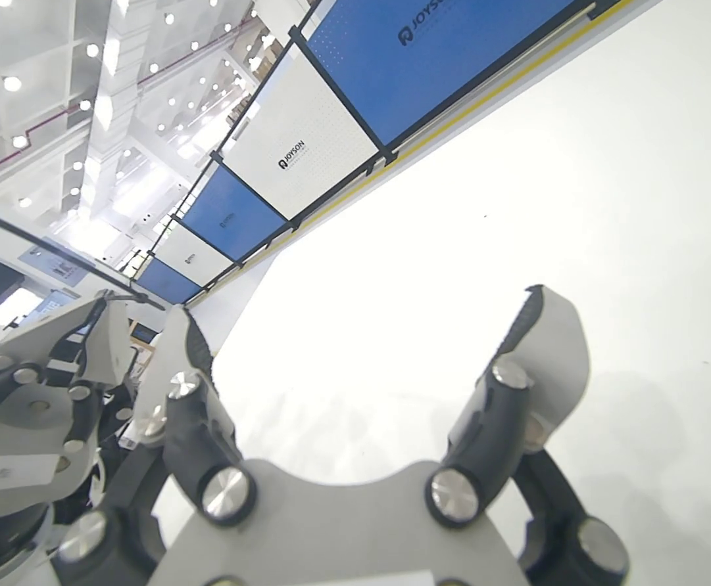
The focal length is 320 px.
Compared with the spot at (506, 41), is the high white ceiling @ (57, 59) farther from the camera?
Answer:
Yes
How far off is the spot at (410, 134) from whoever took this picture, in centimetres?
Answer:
225.3 cm
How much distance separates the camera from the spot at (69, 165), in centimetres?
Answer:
544.3 cm
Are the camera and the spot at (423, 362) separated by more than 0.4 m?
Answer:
No
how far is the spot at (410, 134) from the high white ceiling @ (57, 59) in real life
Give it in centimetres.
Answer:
685.4 cm
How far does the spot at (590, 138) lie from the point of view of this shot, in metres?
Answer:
0.254 m
